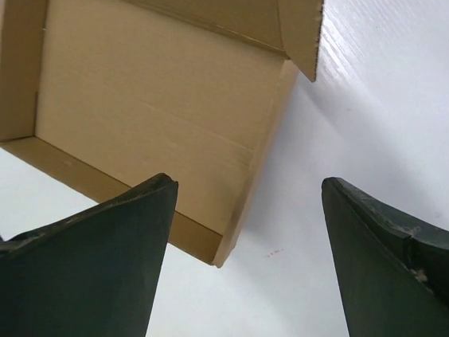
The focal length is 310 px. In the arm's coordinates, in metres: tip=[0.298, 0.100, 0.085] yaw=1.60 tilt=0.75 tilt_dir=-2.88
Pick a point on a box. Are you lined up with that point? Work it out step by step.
Box: at (146, 64)
Where the gripper would land if lowered vertically: (271, 155)
Gap right in the picture ≈ -0.090 m
Gap up in the picture ≈ 0.064 m
Picture right, in the arm's axes = (cos(yaw), sin(yaw)) = (cos(1.60), sin(1.60)) = (-0.029, 1.000)
Picture up, in the arm's axes = (-sin(yaw), cos(yaw)) = (-1.000, -0.029)
Move = gap right × picture right + gap up × picture up = -0.090 × (-0.029, 1.000) + 0.064 × (-1.000, -0.029) = (-0.061, -0.092) m
New position = tip + move = (0.298, 0.100) + (-0.061, -0.092) = (0.237, 0.008) m
Distance to move = √((-0.061)² + (-0.092)²) = 0.110 m
Lined up (within 0.02 m)? 0.110 ≥ 0.02, so no
